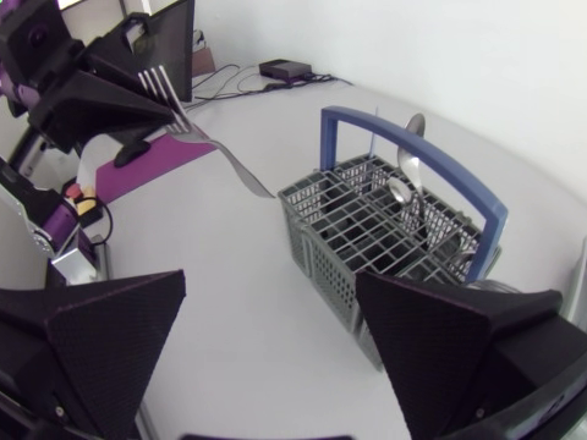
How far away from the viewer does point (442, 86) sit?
0.636m

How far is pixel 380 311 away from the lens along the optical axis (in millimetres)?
86

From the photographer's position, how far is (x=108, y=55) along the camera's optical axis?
123 millimetres

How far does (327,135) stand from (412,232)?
138 millimetres

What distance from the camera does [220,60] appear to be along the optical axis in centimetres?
184.4

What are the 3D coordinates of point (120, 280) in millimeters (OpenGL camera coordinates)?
(-47, -17, -65)

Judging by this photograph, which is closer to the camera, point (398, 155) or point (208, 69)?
point (398, 155)

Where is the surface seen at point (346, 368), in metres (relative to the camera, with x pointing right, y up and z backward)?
(0.062, -0.169, -0.280)

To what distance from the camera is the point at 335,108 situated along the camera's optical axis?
0.267 m

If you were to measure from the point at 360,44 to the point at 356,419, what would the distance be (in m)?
0.991

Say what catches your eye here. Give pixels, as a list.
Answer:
- fork [214,144]

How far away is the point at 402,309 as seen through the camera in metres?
0.074

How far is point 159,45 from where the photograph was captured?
0.841m

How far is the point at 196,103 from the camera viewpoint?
96.5cm

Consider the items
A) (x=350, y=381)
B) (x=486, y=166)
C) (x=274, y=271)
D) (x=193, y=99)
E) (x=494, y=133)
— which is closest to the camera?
(x=350, y=381)

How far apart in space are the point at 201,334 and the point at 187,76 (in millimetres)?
809

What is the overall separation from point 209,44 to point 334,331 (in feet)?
7.587

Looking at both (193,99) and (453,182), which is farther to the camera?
(193,99)
